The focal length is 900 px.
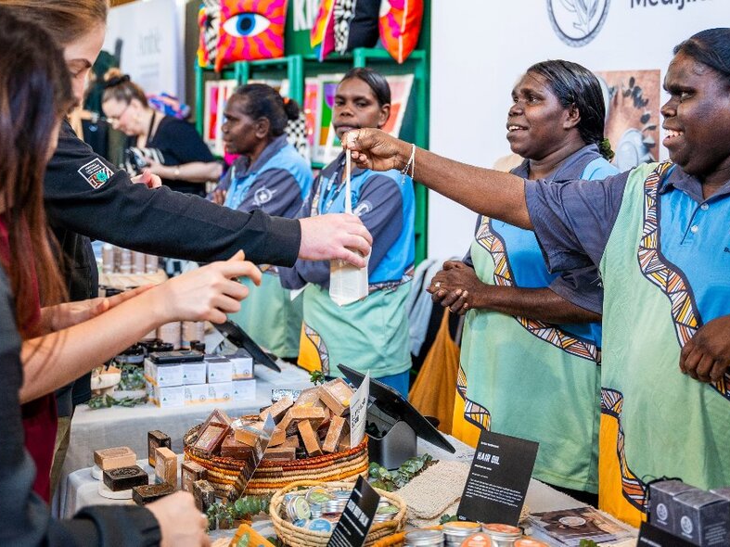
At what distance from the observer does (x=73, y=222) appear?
1.82 meters

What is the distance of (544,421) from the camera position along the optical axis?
2.56 metres

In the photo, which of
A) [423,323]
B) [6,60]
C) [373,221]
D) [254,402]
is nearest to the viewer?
[6,60]

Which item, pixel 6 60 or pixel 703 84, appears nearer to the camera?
pixel 6 60

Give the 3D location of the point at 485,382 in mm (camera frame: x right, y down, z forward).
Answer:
(353, 319, 2639)

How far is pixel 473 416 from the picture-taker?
2653mm

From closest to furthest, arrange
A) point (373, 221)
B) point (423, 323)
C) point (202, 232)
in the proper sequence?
point (202, 232)
point (373, 221)
point (423, 323)

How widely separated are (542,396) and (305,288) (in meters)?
1.42

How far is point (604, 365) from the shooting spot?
2.15m

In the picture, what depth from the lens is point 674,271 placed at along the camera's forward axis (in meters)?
1.93

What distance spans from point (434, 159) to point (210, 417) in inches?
31.9

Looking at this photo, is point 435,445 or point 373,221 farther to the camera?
point 373,221

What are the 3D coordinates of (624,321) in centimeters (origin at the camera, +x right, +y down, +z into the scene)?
(59, 11, 206)

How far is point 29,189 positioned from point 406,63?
4.04 metres

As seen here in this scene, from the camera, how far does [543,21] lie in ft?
12.6

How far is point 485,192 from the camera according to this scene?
2.19 meters

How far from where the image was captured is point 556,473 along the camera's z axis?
255 cm

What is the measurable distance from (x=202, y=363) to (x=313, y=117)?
121 inches

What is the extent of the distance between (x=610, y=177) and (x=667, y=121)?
22cm

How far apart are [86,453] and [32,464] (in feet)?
5.32

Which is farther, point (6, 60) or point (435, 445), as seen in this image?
point (435, 445)

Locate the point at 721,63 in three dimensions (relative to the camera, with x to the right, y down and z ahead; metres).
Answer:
(0.75, -0.44, 1.90)

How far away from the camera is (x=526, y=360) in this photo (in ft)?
8.42
